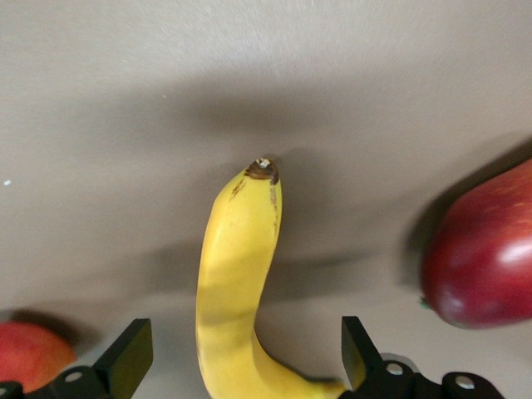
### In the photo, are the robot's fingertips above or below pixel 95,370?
above

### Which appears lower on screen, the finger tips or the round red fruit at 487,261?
the finger tips

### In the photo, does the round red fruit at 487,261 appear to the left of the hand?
nope

